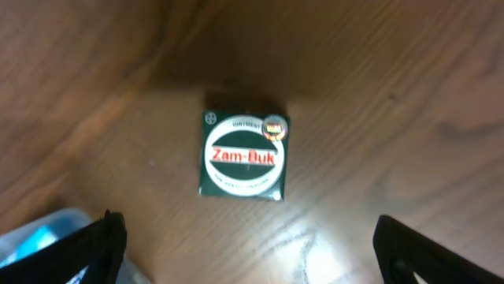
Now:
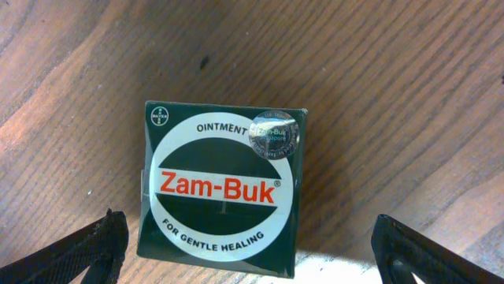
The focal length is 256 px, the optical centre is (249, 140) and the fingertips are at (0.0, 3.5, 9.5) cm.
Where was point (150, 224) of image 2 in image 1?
[206, 177]
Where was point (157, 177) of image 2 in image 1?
[210, 151]
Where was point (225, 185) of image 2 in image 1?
[248, 155]
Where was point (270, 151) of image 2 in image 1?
[272, 136]
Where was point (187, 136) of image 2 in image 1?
[227, 129]
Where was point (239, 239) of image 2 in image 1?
[256, 182]
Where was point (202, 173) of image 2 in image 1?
[236, 149]
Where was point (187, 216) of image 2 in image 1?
[228, 171]
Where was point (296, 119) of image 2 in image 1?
[286, 120]
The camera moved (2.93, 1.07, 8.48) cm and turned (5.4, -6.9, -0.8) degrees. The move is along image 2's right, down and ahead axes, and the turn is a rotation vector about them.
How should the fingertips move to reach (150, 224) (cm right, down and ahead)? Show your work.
In image 1: (206, 177)
Lens distortion: small
With the camera's turn undone = (206, 177) rotated by (-5.4, 6.9, 0.8) degrees = (236, 201)
Parallax in x = 236 - 150 = 86 px
Pixels from centre = 236 - 249 = -13 px
Depth = (focal length * move right - pixels from centre * move ahead) / parallax = (256 * 2.93 - (-13) * 8.48) / 86 = (750.08 - (-110.24)) / 86 = 860.32 / 86 = 10.0 cm
Right of the camera = (x - centre x) * depth / focal length = (150 - 249) * 10.0 / 256 = -3.9 cm
Down from the camera = (y - centre y) * depth / focal length = (224 - 140) * 10.0 / 256 = 3.3 cm
Offset = (right, down, depth) - fingertips = (-3.9, 3.3, 10.0) - (0.0, 3.5, 9.5) = (-3.9, -0.2, 0.5) cm
Between the fingers? maybe
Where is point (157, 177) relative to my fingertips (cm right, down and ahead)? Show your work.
In image 1: (210, 151)
Lens distortion: small
With the camera's turn undone = (210, 151) rotated by (-5.4, 6.9, 0.8) degrees = (241, 175)
Parallax in x = 241 - 157 = 84 px
Pixels from centre = 241 - 249 = -8 px
Depth = (focal length * move right - pixels from centre * move ahead) / parallax = (256 * 2.93 - (-8) * 8.48) / 84 = (750.08 - (-67.84)) / 84 = 817.92 / 84 = 9.7 cm
Right of the camera = (x - centre x) * depth / focal length = (157 - 249) * 9.7 / 256 = -3.5 cm
Down from the camera = (y - centre y) * depth / focal length = (177 - 140) * 9.7 / 256 = 1.4 cm
Offset = (right, down, depth) - fingertips = (-3.5, 1.4, 9.7) - (0.0, 3.5, 9.5) = (-3.5, -2.1, 0.2) cm
Between the fingers? maybe
